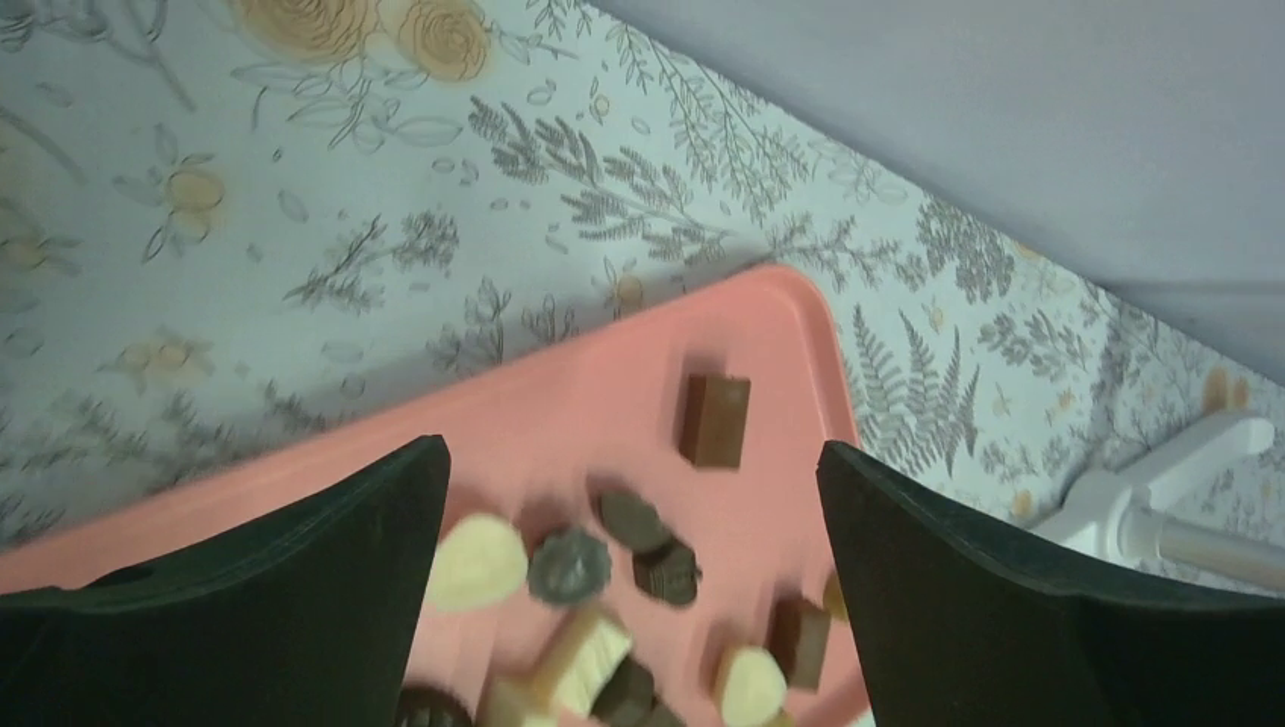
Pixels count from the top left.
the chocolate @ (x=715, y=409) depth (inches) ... 10
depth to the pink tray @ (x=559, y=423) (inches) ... 9
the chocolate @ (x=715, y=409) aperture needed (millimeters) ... 24
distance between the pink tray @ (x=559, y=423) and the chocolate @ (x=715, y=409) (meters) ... 0.06
